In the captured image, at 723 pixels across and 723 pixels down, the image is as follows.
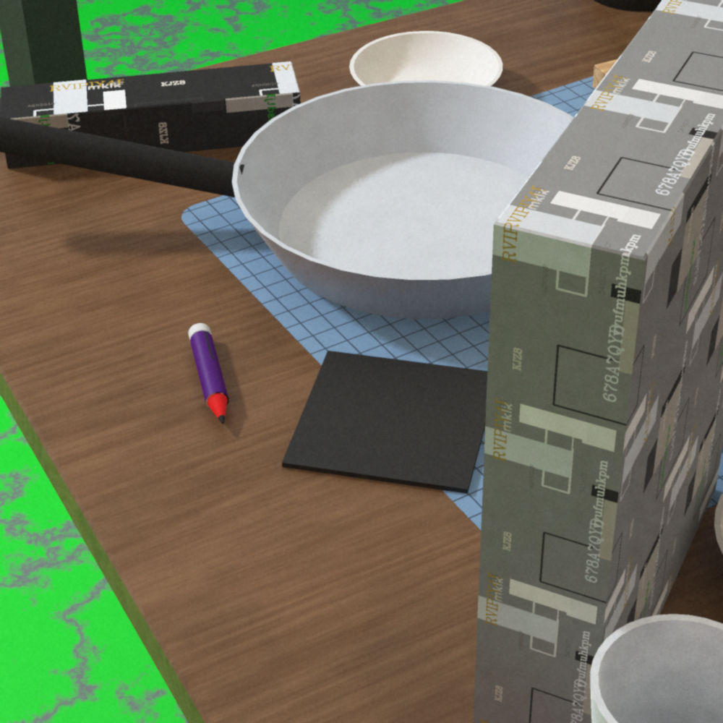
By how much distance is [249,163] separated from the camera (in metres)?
1.01

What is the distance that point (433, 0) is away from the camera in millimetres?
3260

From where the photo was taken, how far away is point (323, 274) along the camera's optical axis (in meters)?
0.92

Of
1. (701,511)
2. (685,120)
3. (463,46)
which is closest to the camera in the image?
(685,120)

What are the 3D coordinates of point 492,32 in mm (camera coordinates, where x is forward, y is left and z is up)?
(1236, -103, 258)

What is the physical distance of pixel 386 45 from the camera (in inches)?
46.45

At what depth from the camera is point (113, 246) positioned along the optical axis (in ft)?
3.30

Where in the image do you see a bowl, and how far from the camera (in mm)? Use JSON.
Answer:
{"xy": [426, 59], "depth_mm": 1184}

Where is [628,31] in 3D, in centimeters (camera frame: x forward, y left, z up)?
(123.4, -20.9, 25.9)

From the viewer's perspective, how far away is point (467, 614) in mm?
749

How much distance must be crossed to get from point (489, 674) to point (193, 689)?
0.467 feet

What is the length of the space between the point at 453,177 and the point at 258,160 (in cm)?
13.4

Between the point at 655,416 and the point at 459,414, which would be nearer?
the point at 655,416

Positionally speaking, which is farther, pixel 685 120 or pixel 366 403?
pixel 366 403

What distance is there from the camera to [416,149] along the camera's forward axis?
3.555 ft

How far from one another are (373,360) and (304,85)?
1.127 ft

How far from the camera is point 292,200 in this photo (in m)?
1.04

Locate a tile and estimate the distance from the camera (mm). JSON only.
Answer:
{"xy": [392, 422], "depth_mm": 857}

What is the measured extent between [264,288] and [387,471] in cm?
18.8
